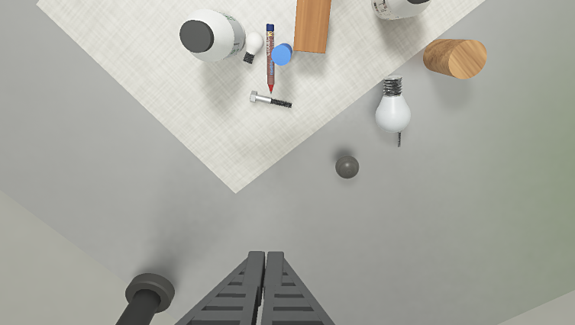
range offset the bolt at pixel column 267, row 100 behind the bottle at pixel column 212, row 35:
135 millimeters.
larger camera distance the cylinder at pixel column 282, row 54 or the bulb at pixel column 253, row 46:
The bulb.
camera depth of the block at pixel column 311, row 23:
339 millimeters.
